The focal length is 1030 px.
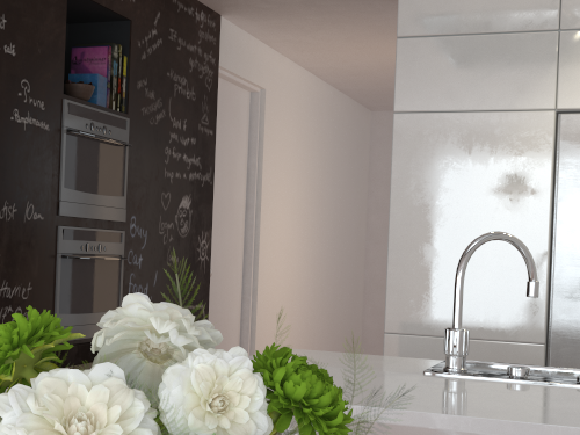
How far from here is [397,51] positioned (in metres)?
4.37

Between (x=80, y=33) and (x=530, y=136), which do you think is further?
(x=80, y=33)

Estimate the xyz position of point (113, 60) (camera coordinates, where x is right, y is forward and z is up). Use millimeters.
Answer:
(-774, 4480, 686)

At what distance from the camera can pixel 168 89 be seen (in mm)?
4993

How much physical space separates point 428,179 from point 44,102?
1581mm

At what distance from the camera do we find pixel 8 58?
364cm

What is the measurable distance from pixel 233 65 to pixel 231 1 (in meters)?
0.58

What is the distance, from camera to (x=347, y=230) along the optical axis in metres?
8.46

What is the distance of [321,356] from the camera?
320cm

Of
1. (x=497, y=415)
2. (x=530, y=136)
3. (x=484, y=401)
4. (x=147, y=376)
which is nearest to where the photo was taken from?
(x=147, y=376)

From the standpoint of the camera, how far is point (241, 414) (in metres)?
0.64

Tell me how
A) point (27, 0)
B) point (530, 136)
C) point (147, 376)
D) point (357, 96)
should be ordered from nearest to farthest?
1. point (147, 376)
2. point (27, 0)
3. point (530, 136)
4. point (357, 96)

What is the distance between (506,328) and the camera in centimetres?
418

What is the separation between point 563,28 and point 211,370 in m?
3.80

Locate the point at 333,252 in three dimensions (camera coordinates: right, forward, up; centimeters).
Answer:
(33, 806, -27)

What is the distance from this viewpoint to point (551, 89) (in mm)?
4179

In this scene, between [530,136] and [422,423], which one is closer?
[422,423]

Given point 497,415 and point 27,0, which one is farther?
point 27,0

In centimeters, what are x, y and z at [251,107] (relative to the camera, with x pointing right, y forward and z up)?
(-24, 641, 68)

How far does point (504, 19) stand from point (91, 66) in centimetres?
173

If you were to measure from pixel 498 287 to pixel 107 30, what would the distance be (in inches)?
80.3

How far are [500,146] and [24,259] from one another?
1924 millimetres

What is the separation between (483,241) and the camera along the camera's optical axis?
9.59 feet
